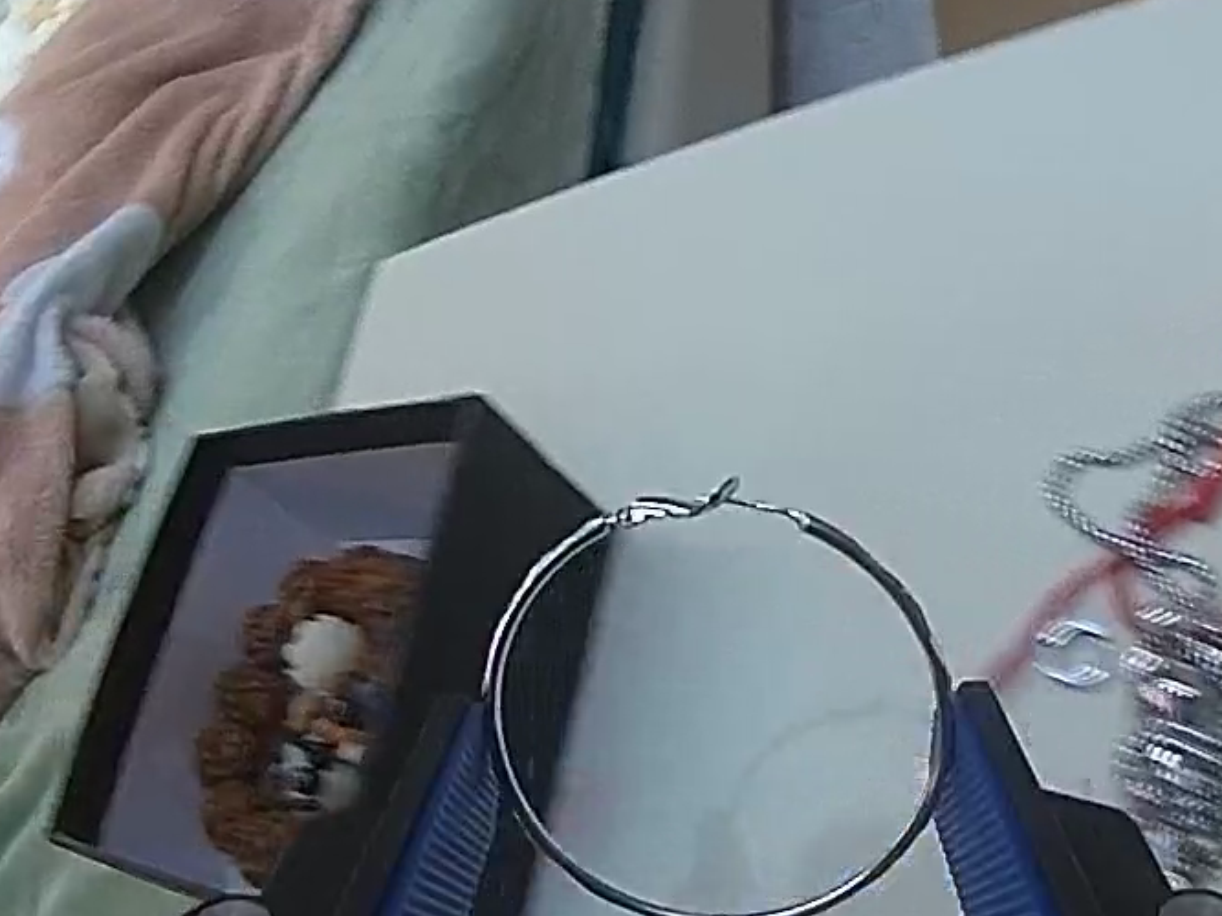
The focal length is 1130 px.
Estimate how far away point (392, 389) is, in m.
0.356
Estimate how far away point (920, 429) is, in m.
0.251
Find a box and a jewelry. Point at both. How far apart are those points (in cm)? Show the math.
Box: pixel (327, 576), depth ≈ 27.0 cm
Jewelry: pixel (642, 510), depth ≈ 27.6 cm
Gap in the image plane ≈ 8.1 cm
Depth gap = 27.6 - 27.0 = 0.6 cm
Total distance = sqrt(gap in the image plane^2 + depth gap^2) = sqrt(8.1^2 + 0.6^2) = 8.1 cm
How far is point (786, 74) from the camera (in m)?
1.122
